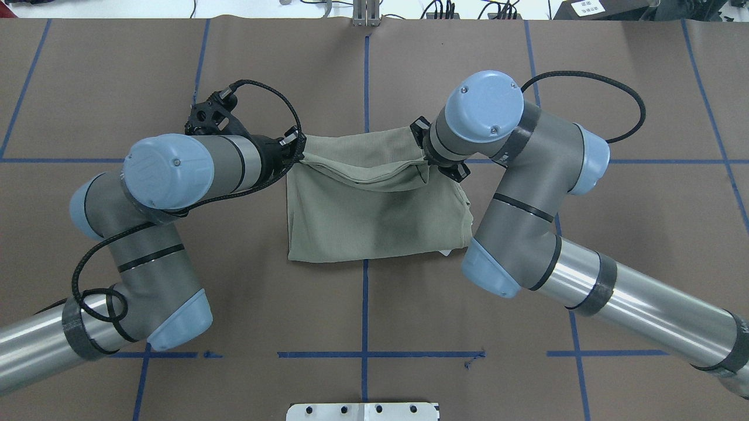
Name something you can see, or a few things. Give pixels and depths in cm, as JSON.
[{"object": "aluminium frame post", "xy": [366, 13], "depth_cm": 99.2}]
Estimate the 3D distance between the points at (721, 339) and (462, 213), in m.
0.447
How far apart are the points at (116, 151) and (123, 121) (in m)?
0.081
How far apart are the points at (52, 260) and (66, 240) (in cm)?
4.5
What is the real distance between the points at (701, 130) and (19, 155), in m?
1.525
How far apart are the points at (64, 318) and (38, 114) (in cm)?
72.7
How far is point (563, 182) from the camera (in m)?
0.466
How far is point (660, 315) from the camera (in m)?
0.457
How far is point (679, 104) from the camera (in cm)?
96.1
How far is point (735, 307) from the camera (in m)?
0.795
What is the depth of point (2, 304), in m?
0.774
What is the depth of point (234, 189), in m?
0.502
